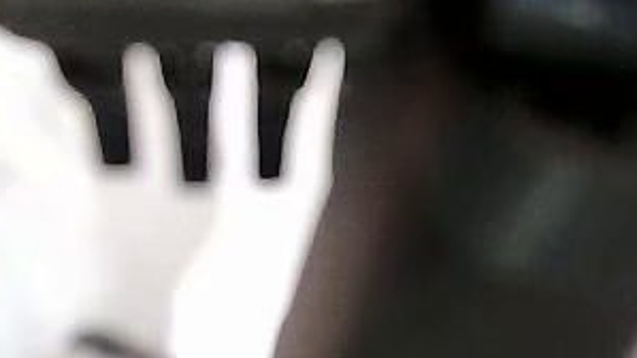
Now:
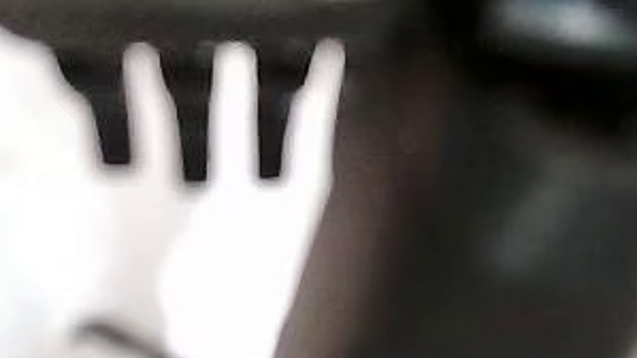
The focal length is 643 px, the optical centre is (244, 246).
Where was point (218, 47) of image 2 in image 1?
on the gripper
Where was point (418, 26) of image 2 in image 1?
on the gripper
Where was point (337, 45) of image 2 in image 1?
on the gripper
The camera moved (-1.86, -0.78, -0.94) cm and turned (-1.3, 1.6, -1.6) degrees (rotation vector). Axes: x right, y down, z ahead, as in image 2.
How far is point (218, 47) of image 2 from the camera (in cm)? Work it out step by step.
Same point in image 1: it moves with the camera, so can't triangulate
Estimated depth: about 6.2 cm
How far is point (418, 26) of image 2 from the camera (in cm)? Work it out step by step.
Same point in image 1: it moves with the camera, so can't triangulate
Estimated depth: about 5.8 cm
